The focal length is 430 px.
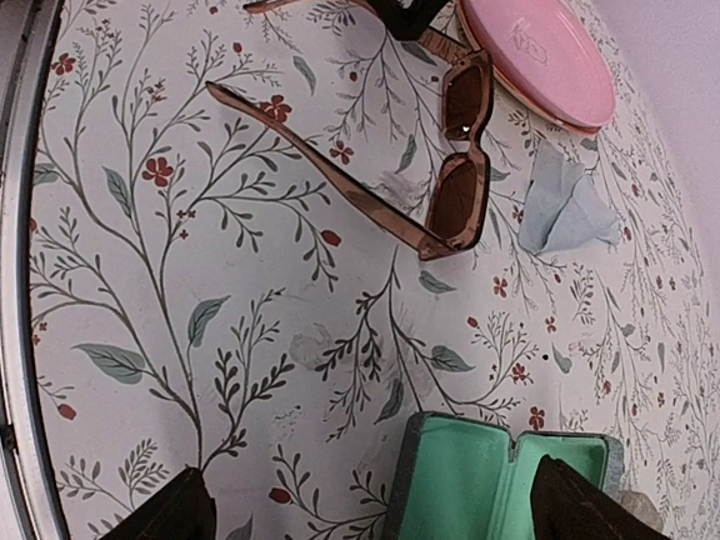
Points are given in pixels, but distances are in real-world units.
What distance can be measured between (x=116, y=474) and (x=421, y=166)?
0.790 ft

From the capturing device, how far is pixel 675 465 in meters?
0.332

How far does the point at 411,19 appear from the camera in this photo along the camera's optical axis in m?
0.219

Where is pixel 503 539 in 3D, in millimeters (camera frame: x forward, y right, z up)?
(198, 80, -152)

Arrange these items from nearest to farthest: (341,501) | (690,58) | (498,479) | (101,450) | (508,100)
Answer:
(101,450) < (341,501) < (498,479) < (508,100) < (690,58)

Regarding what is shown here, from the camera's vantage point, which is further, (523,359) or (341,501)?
(523,359)

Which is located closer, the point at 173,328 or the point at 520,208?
the point at 173,328

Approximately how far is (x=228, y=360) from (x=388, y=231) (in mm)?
110

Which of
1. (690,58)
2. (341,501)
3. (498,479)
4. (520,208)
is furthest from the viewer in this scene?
(690,58)

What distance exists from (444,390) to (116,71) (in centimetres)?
25.6

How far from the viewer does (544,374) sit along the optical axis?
0.883ft

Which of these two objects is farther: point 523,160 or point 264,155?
point 523,160

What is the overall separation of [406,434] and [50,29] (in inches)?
12.11

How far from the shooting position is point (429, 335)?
0.773 ft

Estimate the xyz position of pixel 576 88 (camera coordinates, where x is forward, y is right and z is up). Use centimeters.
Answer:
(35.6, 21.2, 17.9)

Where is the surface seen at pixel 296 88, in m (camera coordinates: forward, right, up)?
(0.239, -0.038, 0.109)

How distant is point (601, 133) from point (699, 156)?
0.247 m

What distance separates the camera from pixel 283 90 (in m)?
0.234

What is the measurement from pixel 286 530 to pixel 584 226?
11.72 inches

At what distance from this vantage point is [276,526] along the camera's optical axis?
0.173m

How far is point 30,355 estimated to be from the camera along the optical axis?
0.145 metres

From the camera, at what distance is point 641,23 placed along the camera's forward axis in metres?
0.508

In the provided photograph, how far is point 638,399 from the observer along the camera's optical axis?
1.039 ft
